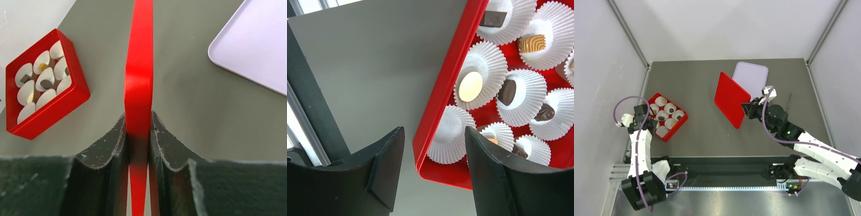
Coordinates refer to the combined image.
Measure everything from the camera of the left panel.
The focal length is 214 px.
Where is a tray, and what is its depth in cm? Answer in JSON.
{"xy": [275, 30], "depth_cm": 38.9}
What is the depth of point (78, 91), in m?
0.48
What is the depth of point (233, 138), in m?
0.34
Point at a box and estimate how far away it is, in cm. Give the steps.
Pixel: (73, 98)
Edges: (6, 111), (78, 59)
Size in the image = √((78 − 6)² + (111 − 59)²) = 89 px
True size ≈ 22.2 cm
Distance from the camera = focal length × true size / size in the image = 214 × 22.2 / 89 = 53.4 cm
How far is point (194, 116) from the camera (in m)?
0.38
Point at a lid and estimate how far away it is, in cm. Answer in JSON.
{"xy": [140, 52], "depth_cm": 9.7}
